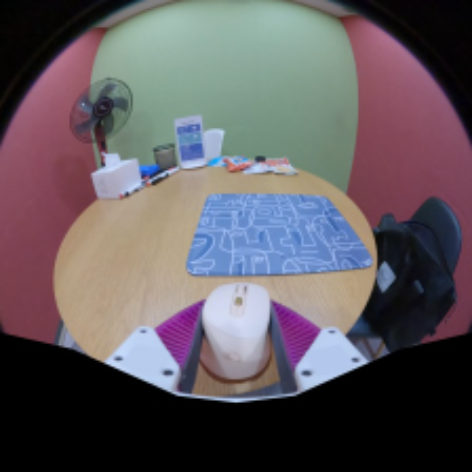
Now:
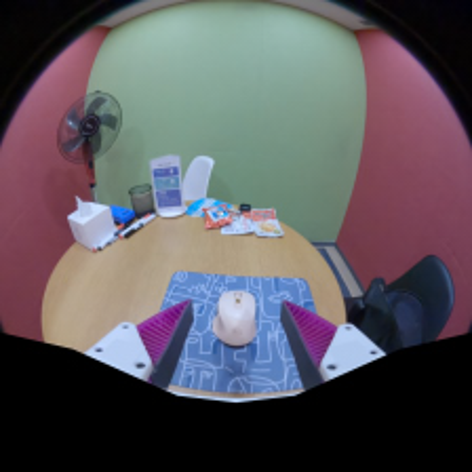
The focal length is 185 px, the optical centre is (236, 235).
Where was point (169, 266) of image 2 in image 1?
[202, 193]
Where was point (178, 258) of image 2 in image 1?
[209, 188]
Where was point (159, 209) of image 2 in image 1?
[182, 163]
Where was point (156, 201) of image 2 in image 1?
[180, 155]
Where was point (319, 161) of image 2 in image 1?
[319, 131]
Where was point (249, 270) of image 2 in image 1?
[276, 191]
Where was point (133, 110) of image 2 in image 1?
[141, 96]
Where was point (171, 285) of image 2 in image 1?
[207, 203]
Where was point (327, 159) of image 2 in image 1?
[327, 129]
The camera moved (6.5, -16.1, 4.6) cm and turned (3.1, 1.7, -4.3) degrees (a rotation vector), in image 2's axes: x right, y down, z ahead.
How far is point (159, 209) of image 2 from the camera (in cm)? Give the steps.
Same point in image 1: (182, 163)
Lens distortion: too large to triangulate
Estimated depth ~ 58.9 cm
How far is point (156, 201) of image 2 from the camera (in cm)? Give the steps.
Same point in image 1: (180, 155)
Lens distortion: too large to triangulate
Estimated depth ~ 57.4 cm
